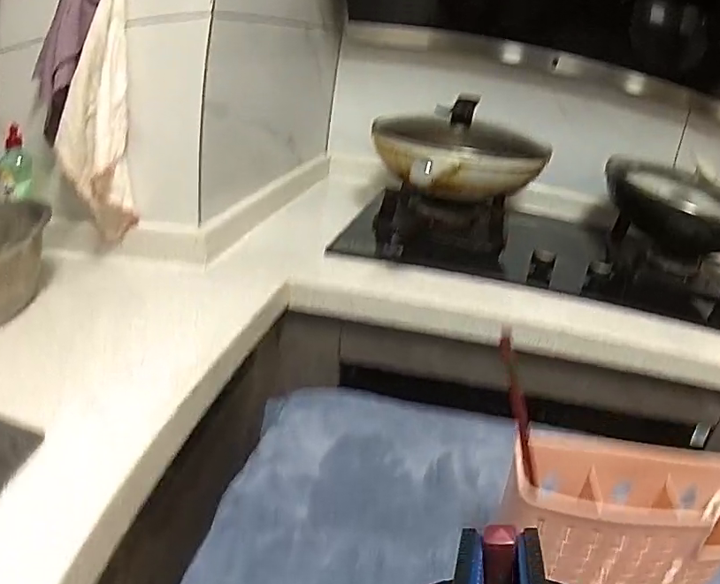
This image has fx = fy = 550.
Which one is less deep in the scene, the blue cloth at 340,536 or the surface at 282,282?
The blue cloth at 340,536 is in front.
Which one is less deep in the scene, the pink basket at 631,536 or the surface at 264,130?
The pink basket at 631,536 is in front.
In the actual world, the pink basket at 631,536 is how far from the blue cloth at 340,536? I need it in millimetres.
Approximately 248 mm.
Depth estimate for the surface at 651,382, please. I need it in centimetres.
The depth is 68.9 cm.
